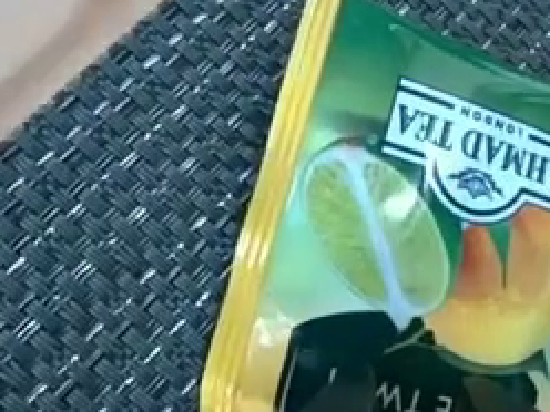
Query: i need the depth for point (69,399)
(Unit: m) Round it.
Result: 0.09
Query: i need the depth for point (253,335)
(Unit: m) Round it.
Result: 0.09
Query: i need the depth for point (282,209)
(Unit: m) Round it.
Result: 0.09
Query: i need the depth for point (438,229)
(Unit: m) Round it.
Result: 0.09
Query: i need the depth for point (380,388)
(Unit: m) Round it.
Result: 0.09
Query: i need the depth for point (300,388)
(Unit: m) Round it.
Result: 0.09
